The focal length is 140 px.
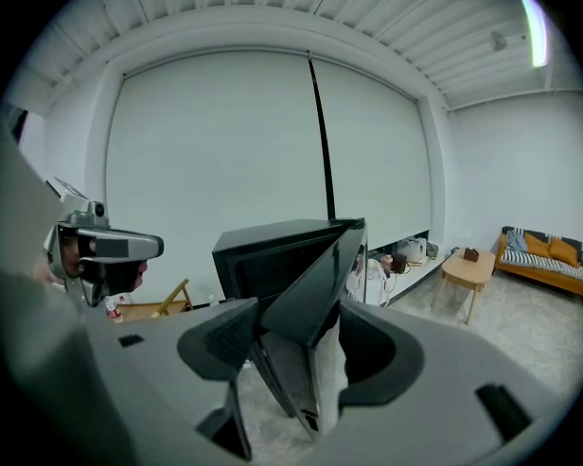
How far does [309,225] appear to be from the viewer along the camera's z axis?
44.7 centimetres

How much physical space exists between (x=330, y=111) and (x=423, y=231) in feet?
6.323

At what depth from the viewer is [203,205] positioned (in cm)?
85.2

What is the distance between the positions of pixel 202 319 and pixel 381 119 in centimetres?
191.8

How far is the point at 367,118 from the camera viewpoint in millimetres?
1062

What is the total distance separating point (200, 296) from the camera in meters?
0.925

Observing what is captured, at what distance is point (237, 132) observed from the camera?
0.828 m

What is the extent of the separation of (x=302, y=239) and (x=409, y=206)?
1.760m

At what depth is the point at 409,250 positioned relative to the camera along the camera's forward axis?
1.300 meters

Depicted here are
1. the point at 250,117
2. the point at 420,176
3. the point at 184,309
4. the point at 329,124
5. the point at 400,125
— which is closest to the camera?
the point at 184,309

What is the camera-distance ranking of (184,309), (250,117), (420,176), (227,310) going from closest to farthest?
(227,310) < (184,309) < (250,117) < (420,176)

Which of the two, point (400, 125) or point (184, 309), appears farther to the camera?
point (400, 125)

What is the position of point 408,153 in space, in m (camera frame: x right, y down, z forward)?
(1.400, -0.960, 1.276)

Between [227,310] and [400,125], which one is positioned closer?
[227,310]

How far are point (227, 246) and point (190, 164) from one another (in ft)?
2.834

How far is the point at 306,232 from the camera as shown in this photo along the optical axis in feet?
1.121

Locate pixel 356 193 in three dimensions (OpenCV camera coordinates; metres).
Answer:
(0.559, -0.344, 1.138)

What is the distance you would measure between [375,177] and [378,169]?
0.093 m

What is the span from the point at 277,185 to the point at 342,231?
0.717 metres

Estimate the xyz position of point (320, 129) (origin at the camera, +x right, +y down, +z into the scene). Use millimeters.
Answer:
(225, -834, 976)

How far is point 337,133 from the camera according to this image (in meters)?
1.008

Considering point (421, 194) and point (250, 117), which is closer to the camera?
point (250, 117)

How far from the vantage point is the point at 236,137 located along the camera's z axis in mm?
833
